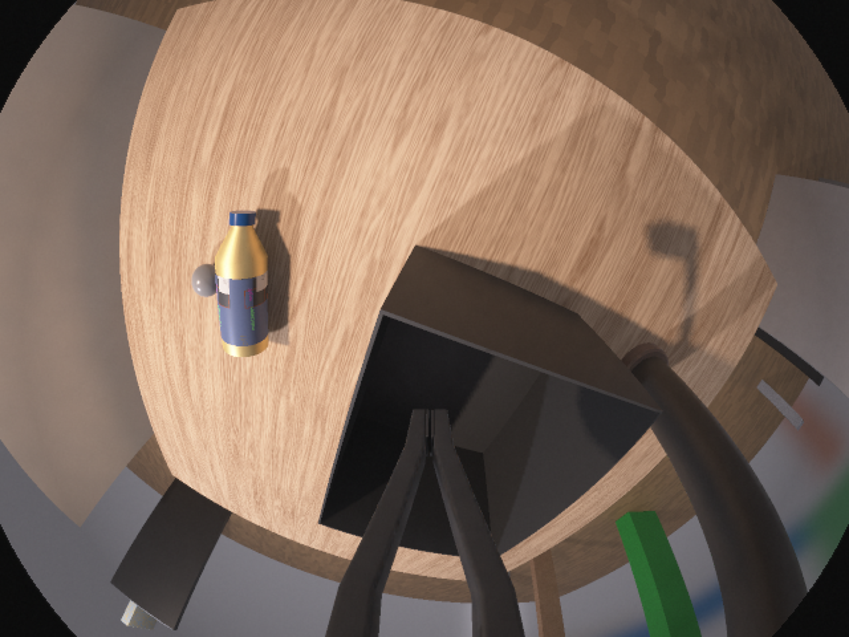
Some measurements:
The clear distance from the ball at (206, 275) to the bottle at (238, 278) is 0.7 inches.
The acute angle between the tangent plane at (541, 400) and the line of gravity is 0°.
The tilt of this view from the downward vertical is 24°.
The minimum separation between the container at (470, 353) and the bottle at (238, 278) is 5.2 inches.
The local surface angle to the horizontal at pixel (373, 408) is 0°.
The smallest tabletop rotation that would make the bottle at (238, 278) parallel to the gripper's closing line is 78°.
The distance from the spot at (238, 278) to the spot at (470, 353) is 10.6 inches.
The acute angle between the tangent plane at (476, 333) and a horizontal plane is 90°.
